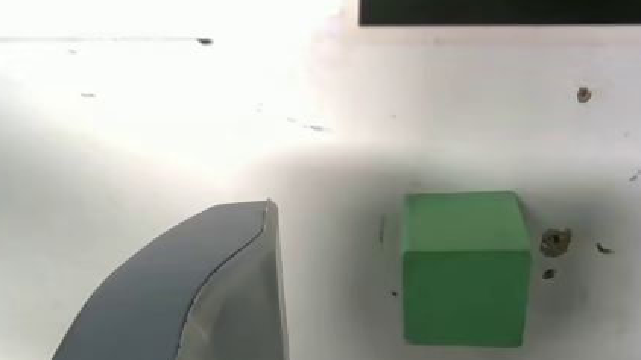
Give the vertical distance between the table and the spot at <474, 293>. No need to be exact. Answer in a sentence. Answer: Its height is 4 centimetres.
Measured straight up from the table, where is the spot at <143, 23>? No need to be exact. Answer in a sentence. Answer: Its height is 0 centimetres.
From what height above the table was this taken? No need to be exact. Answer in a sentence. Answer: The camera is at 20 centimetres.
